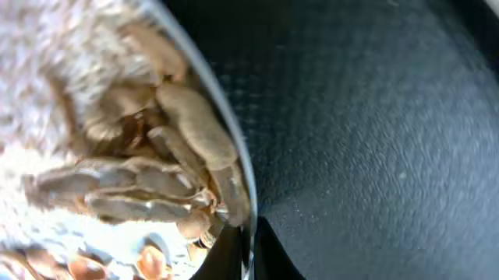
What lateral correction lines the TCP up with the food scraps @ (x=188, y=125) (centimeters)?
left 1.9 centimeters
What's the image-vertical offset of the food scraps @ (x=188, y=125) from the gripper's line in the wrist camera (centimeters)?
up 4.1 centimeters
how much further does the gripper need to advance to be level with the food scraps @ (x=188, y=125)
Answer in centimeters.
about 0.5 centimeters
